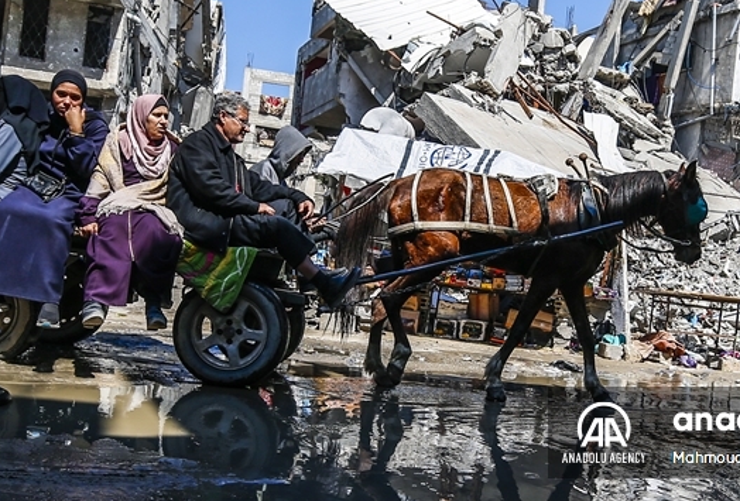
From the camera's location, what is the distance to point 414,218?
24.8ft

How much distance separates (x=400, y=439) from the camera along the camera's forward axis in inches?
208

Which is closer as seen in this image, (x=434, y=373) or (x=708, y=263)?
(x=434, y=373)

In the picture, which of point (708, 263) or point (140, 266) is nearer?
point (140, 266)

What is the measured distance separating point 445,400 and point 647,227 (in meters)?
2.42

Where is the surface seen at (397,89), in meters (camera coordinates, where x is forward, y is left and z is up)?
(20.89, -0.65, 3.60)

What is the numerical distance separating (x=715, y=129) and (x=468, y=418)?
29455mm

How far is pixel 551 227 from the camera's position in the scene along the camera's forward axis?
7412mm

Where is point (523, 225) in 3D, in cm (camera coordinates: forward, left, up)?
(747, -126, 21)

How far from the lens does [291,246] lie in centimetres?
636

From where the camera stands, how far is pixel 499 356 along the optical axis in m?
7.52

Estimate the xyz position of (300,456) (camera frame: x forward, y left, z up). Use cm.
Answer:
(453, 34, -101)

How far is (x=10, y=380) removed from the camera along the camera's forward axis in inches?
228

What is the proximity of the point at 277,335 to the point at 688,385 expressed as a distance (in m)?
6.69

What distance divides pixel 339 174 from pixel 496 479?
11783mm

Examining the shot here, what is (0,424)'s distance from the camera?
4498mm

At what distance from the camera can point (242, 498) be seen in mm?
3655

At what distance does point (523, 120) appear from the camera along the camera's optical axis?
19730 mm

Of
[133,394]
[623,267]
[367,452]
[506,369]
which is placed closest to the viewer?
[367,452]

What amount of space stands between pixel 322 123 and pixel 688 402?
69.9ft

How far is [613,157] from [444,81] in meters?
4.28

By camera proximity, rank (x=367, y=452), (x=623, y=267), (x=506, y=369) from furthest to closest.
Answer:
1. (x=623, y=267)
2. (x=506, y=369)
3. (x=367, y=452)
